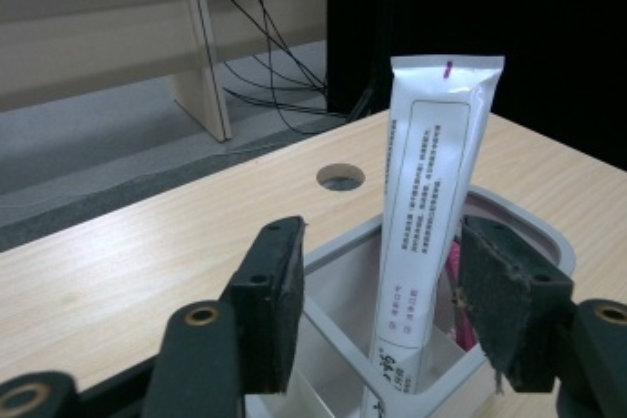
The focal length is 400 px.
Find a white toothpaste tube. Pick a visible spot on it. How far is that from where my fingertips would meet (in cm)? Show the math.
Where the fingertips would meet: at (384, 244), depth ≈ 11.4 cm
White toothpaste tube: at (442, 91), depth ≈ 15.7 cm
Ahead = object depth − fingertip depth = 15.7 − 11.4 = 4.3 cm
Right of the fingertips ≈ 2.7 cm
Down from the fingertips ≈ -5.8 cm
Distance = √(ahead² + right² + down²) = √(4.3² + 2.7² + (-5.8)²) = 7.7 cm
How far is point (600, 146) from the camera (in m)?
0.838
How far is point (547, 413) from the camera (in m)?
0.231
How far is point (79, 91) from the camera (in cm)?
121.7
